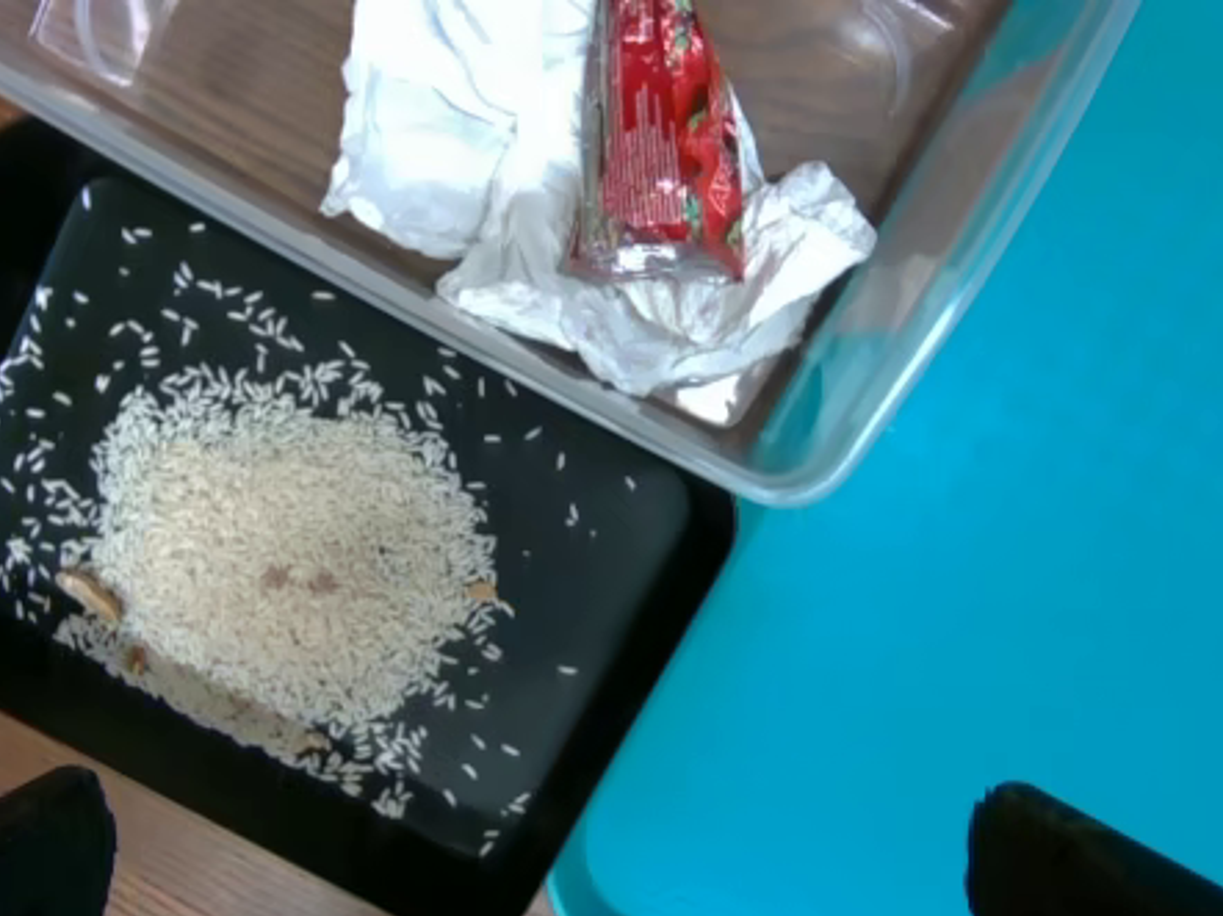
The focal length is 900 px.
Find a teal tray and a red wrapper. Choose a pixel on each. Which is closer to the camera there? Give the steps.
Teal tray: pixel (1091, 604), depth ≈ 31.9 cm
Red wrapper: pixel (662, 197), depth ≈ 26.3 cm
Comparison: 26.3 < 31.9
Closer to the camera: red wrapper
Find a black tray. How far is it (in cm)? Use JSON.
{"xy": [452, 889], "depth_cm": 32.7}
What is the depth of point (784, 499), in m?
0.224
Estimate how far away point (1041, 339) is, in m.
0.310
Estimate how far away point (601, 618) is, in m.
0.327
